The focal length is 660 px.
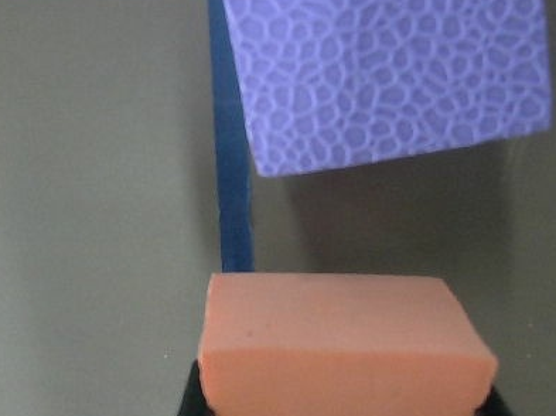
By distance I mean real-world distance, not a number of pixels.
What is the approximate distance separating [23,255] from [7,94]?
0.050 m

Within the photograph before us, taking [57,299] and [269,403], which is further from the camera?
[57,299]

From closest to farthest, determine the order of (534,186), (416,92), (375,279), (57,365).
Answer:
1. (416,92)
2. (375,279)
3. (534,186)
4. (57,365)

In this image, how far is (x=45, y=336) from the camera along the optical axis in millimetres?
216

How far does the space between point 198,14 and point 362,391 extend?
0.116m

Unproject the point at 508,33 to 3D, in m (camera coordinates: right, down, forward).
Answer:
(0.043, -0.032, 0.122)

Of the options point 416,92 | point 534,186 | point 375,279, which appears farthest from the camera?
point 534,186

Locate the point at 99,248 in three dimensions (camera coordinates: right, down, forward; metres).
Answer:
(-0.056, 0.013, 0.208)

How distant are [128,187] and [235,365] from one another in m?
0.091

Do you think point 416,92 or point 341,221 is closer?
point 416,92

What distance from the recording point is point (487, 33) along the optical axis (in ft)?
0.403

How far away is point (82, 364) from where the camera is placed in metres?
0.217

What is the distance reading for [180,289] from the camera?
20.9cm

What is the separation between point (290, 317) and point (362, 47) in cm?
5.8

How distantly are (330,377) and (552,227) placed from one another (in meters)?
0.104

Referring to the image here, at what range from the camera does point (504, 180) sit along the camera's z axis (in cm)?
19.5

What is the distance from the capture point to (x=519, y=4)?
12.1 cm

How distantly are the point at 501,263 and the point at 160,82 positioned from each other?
0.380 feet

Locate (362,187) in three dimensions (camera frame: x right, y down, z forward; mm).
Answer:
(25, -6, 199)

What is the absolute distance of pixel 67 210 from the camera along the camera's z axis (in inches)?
8.10

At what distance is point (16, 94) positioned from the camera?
7.82 inches

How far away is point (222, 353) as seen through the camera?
128 millimetres

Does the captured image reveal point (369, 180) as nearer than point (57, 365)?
Yes
